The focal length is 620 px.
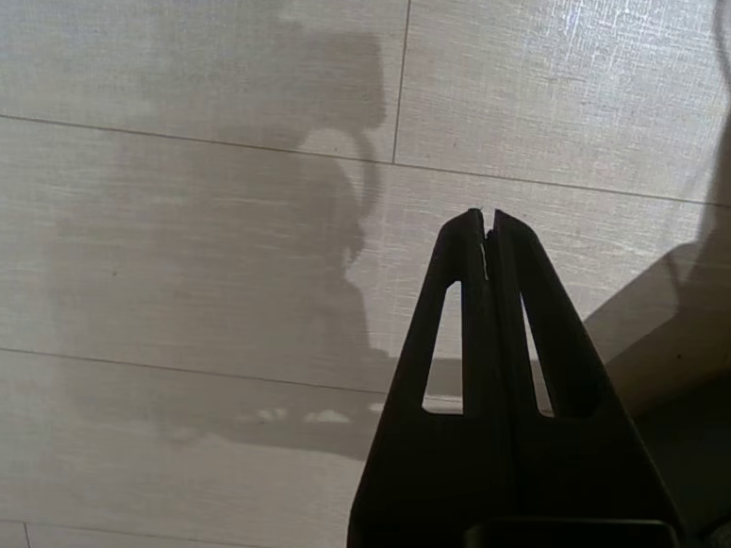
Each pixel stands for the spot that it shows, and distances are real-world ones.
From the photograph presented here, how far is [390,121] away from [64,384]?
36.5cm

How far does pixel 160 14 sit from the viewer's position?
0.412 meters

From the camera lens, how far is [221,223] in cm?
47.2

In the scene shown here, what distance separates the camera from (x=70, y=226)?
0.490 m

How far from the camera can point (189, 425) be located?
562 mm

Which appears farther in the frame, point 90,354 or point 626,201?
point 90,354

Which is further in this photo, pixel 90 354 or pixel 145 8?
pixel 90 354

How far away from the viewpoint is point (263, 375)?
52.9 centimetres

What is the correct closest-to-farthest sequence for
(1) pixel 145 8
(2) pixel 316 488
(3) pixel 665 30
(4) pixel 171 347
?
(3) pixel 665 30
(1) pixel 145 8
(4) pixel 171 347
(2) pixel 316 488

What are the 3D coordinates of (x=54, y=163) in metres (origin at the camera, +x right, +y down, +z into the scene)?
(-0.224, -0.080, 0.468)

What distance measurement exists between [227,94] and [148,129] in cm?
6.4

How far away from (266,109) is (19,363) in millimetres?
319

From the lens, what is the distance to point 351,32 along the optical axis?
1.316 ft

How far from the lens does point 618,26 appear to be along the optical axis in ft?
1.237

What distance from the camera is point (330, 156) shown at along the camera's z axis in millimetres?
438

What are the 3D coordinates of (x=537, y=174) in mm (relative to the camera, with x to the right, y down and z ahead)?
(122, -71, 426)

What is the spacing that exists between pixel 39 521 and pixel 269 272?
14.83 inches

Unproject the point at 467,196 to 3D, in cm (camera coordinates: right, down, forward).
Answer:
(7.4, -5.6, 43.9)

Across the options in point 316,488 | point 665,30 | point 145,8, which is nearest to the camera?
point 665,30

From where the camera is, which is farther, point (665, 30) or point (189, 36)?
point (189, 36)

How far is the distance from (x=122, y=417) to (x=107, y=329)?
0.294 feet

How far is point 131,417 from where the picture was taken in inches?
22.26

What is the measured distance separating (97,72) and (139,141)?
0.170 feet
